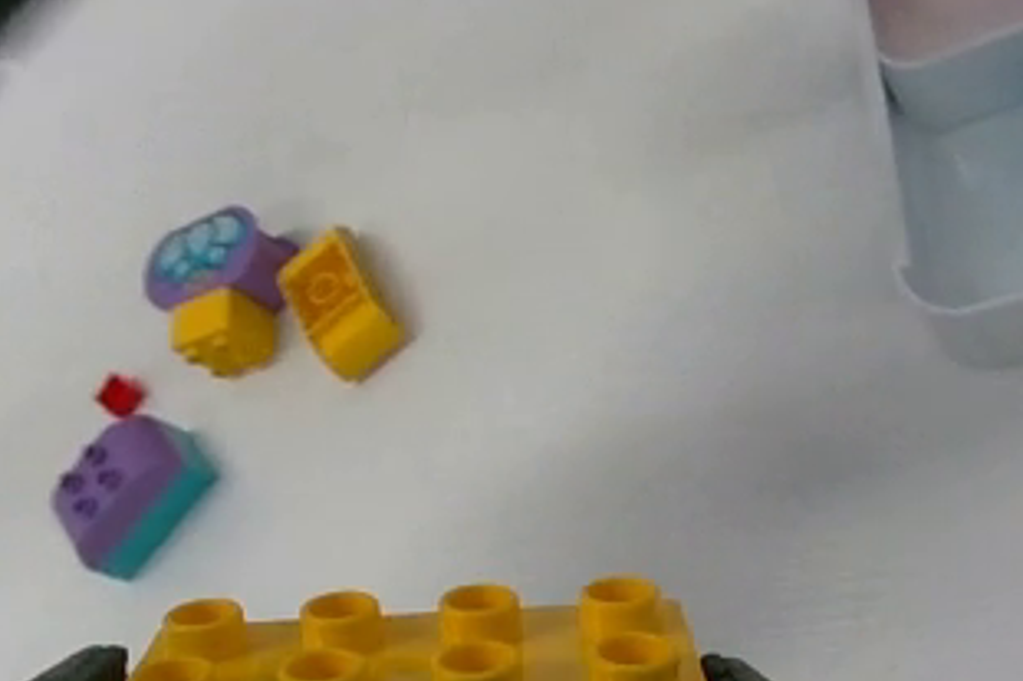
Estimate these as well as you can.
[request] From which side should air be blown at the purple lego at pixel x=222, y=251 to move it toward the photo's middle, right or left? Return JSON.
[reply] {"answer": "left"}
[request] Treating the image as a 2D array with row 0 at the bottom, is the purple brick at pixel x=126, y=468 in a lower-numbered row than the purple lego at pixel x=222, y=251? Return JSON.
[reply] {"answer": "yes"}
